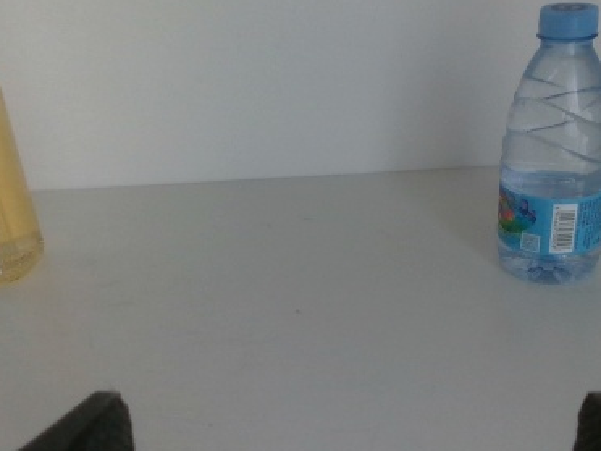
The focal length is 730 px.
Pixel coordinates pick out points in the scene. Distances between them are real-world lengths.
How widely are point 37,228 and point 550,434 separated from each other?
375 mm

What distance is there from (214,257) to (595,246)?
0.257 meters

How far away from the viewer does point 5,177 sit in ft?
1.604

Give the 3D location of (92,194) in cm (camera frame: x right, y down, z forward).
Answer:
(-18.0, -2.7, 64.1)

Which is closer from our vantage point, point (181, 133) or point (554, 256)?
point (554, 256)

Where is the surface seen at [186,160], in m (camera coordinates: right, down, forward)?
(-0.100, -0.057, 0.646)

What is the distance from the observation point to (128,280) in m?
0.508

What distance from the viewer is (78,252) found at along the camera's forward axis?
1.801 feet

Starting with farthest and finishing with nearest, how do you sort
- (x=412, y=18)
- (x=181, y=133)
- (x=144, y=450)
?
(x=181, y=133) > (x=412, y=18) > (x=144, y=450)

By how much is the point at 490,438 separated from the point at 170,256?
0.276 meters

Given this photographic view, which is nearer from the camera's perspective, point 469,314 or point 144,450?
point 144,450

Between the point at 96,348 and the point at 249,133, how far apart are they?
260 mm

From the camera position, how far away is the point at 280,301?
470 millimetres

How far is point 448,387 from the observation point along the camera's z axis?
1.260 ft

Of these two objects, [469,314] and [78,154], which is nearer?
[469,314]

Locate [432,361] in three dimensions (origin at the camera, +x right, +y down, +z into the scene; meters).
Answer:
(0.074, 0.076, 0.405)

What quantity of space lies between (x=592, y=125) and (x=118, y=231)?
35.2cm

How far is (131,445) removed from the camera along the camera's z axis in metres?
0.117

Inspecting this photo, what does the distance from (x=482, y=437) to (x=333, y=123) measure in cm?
34.2

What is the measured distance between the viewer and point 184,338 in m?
0.439

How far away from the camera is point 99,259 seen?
537mm

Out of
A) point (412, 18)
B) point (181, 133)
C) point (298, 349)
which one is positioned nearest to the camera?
point (298, 349)

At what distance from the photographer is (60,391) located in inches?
15.76
